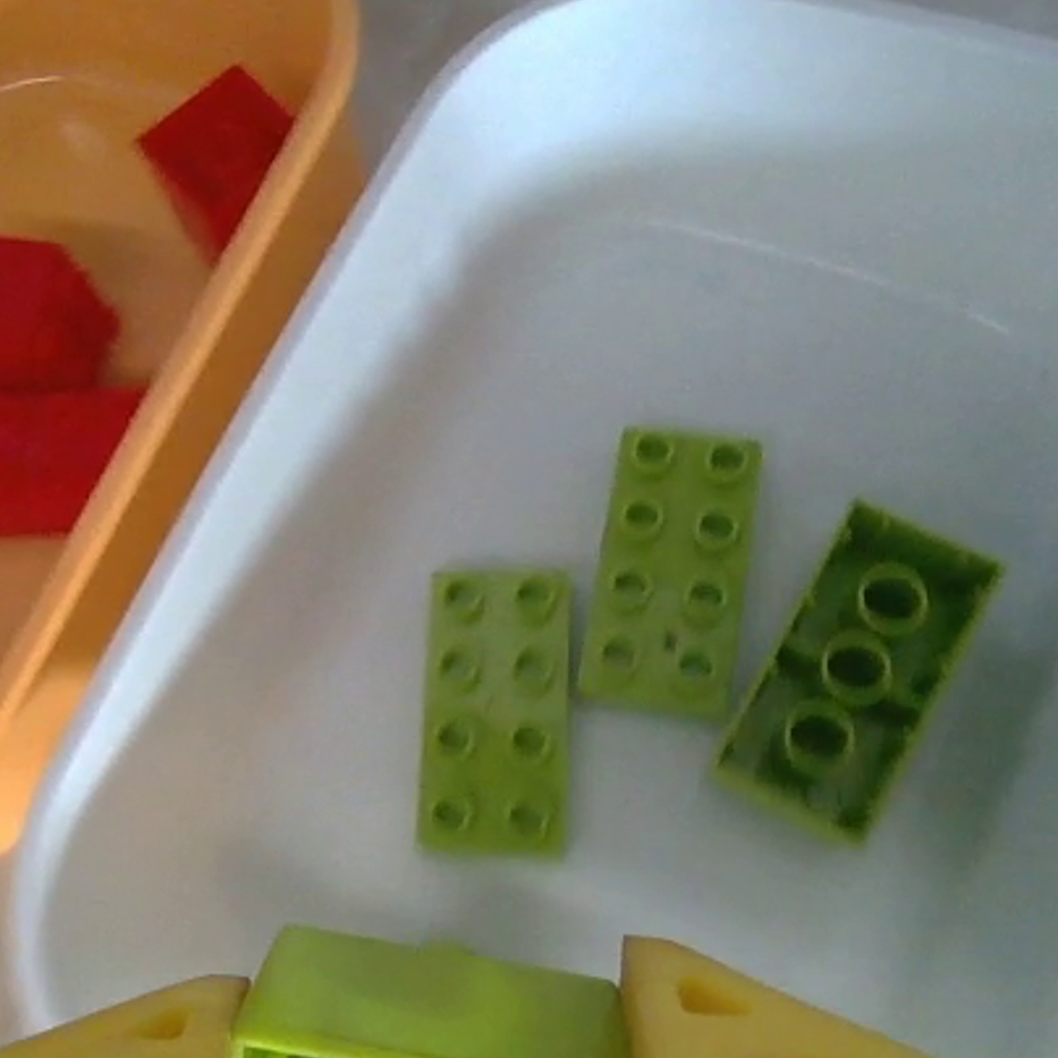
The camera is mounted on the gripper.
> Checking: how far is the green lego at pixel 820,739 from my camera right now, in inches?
7.9 inches from the camera.
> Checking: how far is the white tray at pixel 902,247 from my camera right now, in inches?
9.1 inches from the camera.
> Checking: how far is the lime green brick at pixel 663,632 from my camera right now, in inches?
8.7 inches from the camera.
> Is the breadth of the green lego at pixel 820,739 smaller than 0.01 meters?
No.
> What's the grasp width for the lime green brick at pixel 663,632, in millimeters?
My estimate is 31 millimeters.
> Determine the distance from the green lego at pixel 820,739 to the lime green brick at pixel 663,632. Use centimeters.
Around 3.9 centimeters.
